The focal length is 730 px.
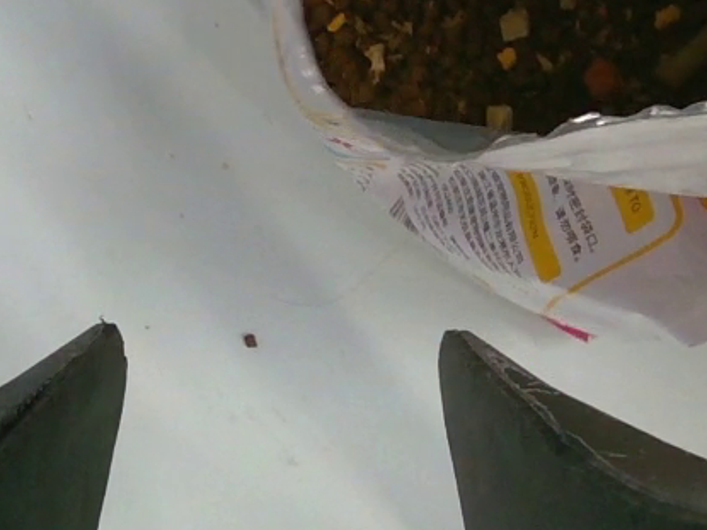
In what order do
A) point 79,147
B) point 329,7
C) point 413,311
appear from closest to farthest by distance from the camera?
point 329,7
point 413,311
point 79,147

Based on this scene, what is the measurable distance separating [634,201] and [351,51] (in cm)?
14.7

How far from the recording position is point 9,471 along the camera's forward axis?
3.36 inches

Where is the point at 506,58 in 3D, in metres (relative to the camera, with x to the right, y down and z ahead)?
(0.060, -0.082, 0.297)

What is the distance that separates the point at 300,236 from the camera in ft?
1.459

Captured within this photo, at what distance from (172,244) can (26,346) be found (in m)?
0.145

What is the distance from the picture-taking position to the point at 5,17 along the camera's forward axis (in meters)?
0.472

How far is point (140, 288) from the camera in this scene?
0.478 meters

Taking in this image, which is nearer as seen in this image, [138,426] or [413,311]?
[413,311]

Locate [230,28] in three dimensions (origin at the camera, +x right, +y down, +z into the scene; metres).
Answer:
(-0.075, -0.143, 0.435)

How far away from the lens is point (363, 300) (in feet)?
1.447

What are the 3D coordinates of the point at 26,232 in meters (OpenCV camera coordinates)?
(-0.230, -0.023, 0.494)

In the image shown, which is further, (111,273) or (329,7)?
(111,273)

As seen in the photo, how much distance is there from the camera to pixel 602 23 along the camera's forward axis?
285 mm

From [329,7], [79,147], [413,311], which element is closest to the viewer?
[329,7]

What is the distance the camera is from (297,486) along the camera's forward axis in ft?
1.545

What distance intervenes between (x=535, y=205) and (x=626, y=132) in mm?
108

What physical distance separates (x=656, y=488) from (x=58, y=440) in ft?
0.256

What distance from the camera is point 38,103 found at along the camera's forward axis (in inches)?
18.74

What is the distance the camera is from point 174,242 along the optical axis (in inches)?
18.35

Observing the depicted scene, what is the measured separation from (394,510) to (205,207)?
222 mm

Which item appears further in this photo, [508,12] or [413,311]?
[413,311]

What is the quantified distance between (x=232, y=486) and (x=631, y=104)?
0.346 meters
